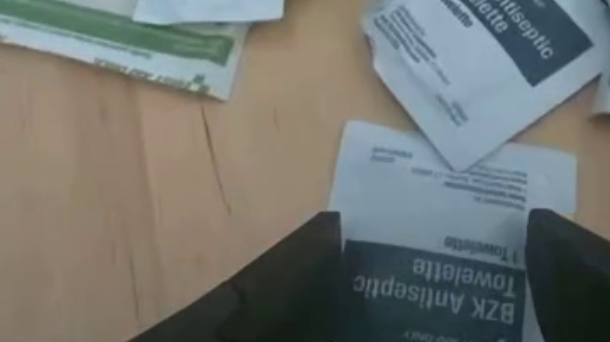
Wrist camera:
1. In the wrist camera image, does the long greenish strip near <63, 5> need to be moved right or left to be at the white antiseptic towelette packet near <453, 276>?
Right.
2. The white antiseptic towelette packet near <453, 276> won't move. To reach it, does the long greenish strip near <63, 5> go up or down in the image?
Down.
